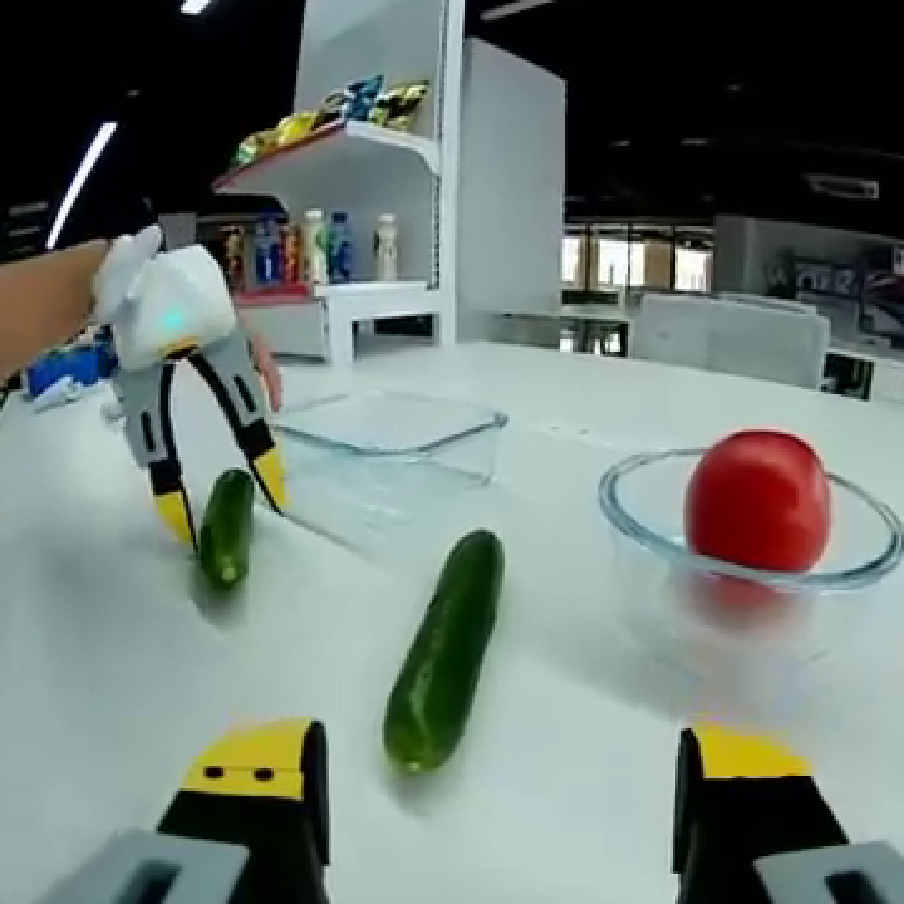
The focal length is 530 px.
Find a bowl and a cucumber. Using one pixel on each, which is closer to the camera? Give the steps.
Bowl: pixel (716, 618), depth ≈ 26.4 cm
Cucumber: pixel (425, 711), depth ≈ 17.2 cm
Depths: 17.2 < 26.4
Closer: cucumber
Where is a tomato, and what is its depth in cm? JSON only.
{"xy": [757, 493], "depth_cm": 19.3}
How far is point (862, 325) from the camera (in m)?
5.090
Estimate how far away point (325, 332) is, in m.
1.030
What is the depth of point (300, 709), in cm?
20.1
